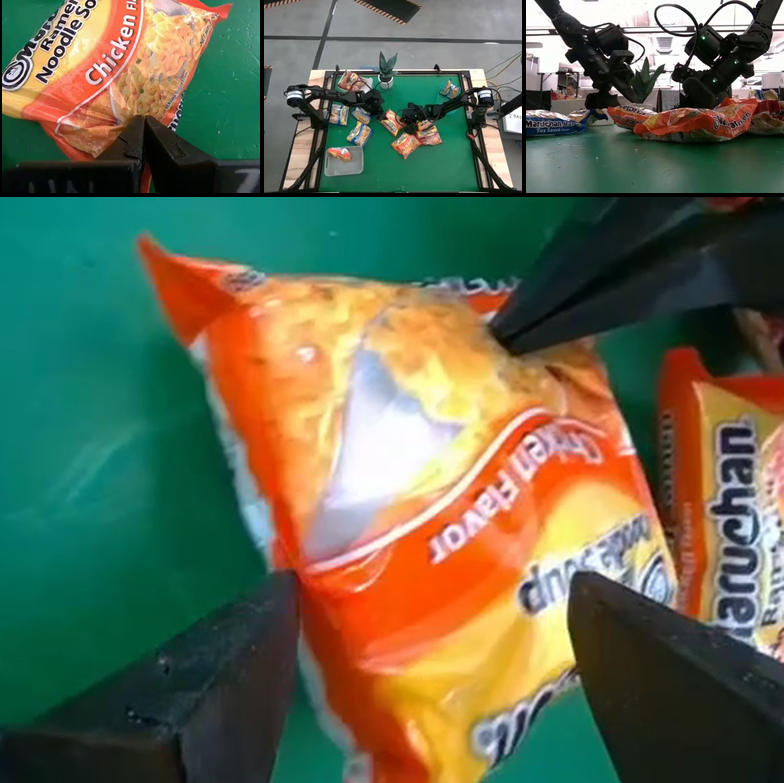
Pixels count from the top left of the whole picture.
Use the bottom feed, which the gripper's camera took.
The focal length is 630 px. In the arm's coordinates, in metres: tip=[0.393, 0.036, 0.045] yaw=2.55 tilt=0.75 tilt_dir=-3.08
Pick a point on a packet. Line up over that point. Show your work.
Packet: pixel (412, 503)
Going straight down, the gripper lands at: (411, 594)
Error right in the image ~ 0.003 m
Error up in the image ~ 0.017 m
Image right, in the arm's axes = (cos(yaw), sin(yaw)) = (cos(2.55), sin(2.55)) = (-0.830, 0.558)
Image up, in the arm's axes = (-sin(yaw), cos(yaw)) = (-0.558, -0.830)
Move = error right * image right + error up * image up = 0.003 * (-0.830, 0.558) + 0.017 * (-0.558, -0.830) = (-0.012, -0.012) m
Goal = tip + move = (0.393, 0.036) + (-0.012, -0.012) = (0.381, 0.024) m
Length of the move = sqrt((-0.012)**2 + (-0.012)**2) = 0.017 m
Lined up to begin with (within 0.02 m)? 0.017 < 0.02, so yes
